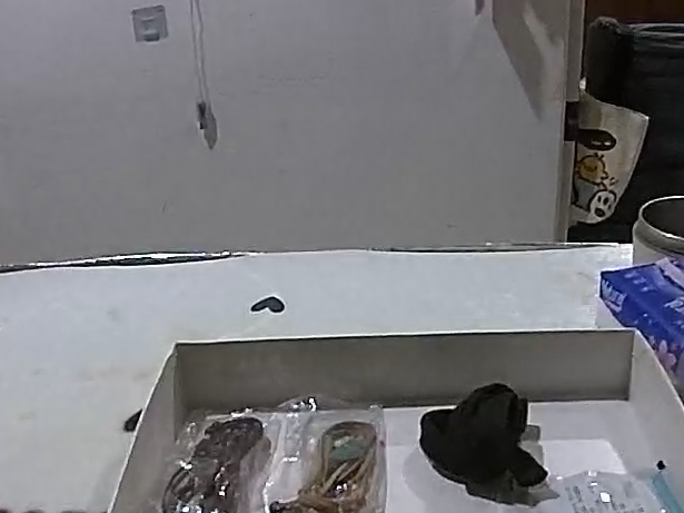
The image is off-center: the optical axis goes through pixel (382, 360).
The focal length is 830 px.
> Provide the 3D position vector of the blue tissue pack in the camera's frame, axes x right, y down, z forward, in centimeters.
21.0, -4.0, 56.2
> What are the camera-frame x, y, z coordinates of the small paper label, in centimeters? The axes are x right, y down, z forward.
13.1, 8.1, 47.0
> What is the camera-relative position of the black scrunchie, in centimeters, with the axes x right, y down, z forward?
5.6, 4.6, 49.0
